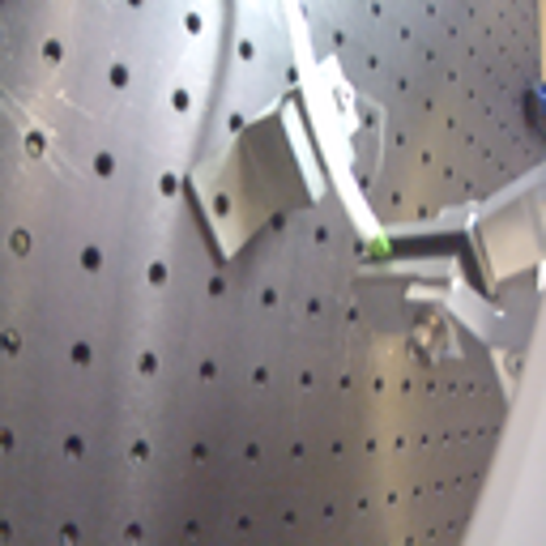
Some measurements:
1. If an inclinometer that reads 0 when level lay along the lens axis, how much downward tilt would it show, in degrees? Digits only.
55
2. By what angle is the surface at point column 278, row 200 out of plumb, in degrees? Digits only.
3
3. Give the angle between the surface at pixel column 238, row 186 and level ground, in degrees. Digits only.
2
